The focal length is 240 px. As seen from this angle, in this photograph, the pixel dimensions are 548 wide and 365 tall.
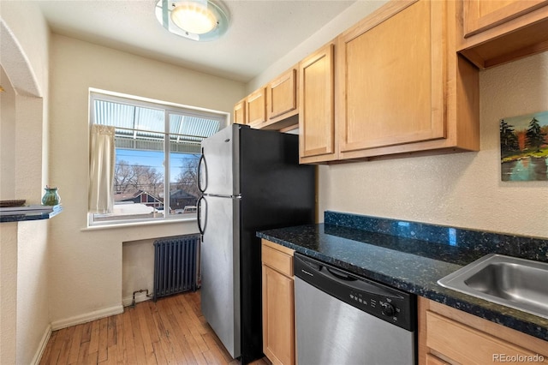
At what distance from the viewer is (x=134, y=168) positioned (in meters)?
2.71

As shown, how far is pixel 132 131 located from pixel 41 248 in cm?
139

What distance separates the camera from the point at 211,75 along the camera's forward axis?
3.05 meters

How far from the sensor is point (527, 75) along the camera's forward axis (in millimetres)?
1086

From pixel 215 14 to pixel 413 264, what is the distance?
2.13m

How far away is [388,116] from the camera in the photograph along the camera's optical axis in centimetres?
127

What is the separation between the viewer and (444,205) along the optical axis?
1355 millimetres

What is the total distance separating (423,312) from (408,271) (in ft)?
0.50

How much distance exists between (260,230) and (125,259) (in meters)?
1.80

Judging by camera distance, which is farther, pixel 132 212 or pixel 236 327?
pixel 132 212

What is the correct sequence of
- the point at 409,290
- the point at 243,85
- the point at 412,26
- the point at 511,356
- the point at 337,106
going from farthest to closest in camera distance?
1. the point at 243,85
2. the point at 337,106
3. the point at 412,26
4. the point at 409,290
5. the point at 511,356

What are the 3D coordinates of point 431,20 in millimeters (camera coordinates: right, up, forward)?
(718, 738, 1090)

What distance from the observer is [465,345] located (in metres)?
0.73

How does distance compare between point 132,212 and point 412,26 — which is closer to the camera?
point 412,26

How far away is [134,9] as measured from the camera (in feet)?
6.19

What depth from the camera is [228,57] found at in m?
2.63

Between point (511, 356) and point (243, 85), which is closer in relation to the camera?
point (511, 356)

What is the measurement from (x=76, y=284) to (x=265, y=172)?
2130 mm

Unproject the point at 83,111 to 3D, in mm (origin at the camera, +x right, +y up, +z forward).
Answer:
(-1841, 683, 2316)

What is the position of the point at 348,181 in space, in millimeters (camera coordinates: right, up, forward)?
(594, 10, 1901)

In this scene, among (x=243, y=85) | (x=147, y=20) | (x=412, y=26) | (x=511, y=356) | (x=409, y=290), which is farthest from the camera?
(x=243, y=85)

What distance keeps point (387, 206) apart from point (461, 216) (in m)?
0.42

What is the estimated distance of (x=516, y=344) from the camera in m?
0.65
